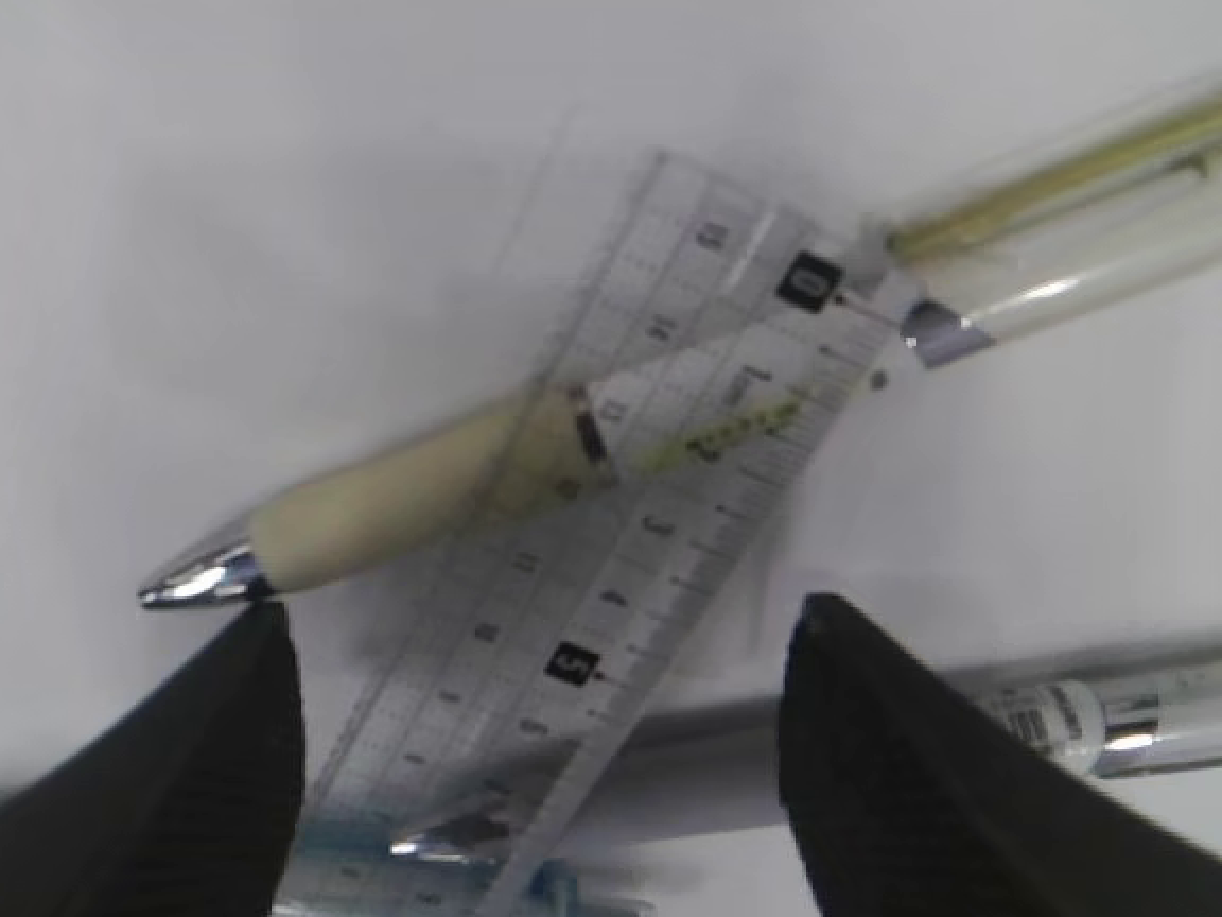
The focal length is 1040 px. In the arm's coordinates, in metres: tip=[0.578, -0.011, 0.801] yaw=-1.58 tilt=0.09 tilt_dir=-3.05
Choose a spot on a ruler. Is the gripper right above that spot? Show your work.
Ruler: at (650, 580)
Going straight down, the gripper lands at: (537, 630)
Gap right in the picture: about 0.013 m
Gap up in the picture: about 0.011 m
Picture right, in the arm's axes = (cos(yaw), sin(yaw)) = (cos(-1.58), sin(-1.58)) = (-0.009, -1.000)
Picture up, in the arm's axes = (-sin(yaw), cos(yaw)) = (1.000, -0.009)
Move = gap right * picture right + gap up * picture up = 0.013 * (-0.009, -1.000) + 0.011 * (1.000, -0.009) = (0.011, -0.013) m
Target = tip + move = (0.578, -0.011) + (0.011, -0.013) = (0.589, -0.024) m
Length of the move = sqrt(0.011^2 + (-0.013)^2) = 0.017 m
Lined up (within 0.02 m)? 0.017 < 0.02, so yes
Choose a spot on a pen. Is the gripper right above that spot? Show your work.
Pen: at (440, 497)
Going straight down, the gripper lands at: (537, 630)
Gap right in the picture: about -0.010 m
Gap up in the picture: about 0.019 m
Picture right, in the arm's axes = (cos(yaw), sin(yaw)) = (cos(-1.58), sin(-1.58)) = (-0.009, -1.000)
Picture up, in the arm's axes = (-sin(yaw), cos(yaw)) = (1.000, -0.009)
Move = gap right * picture right + gap up * picture up = -0.010 * (-0.009, -1.000) + 0.019 * (1.000, -0.009) = (0.019, 0.010) m
Target = tip + move = (0.578, -0.011) + (0.019, 0.010) = (0.597, -0.001) m
Length of the move = sqrt(0.019^2 + 0.010^2) = 0.021 m
Lined up (within 0.02 m)? 0.021 >= 0.02, so no
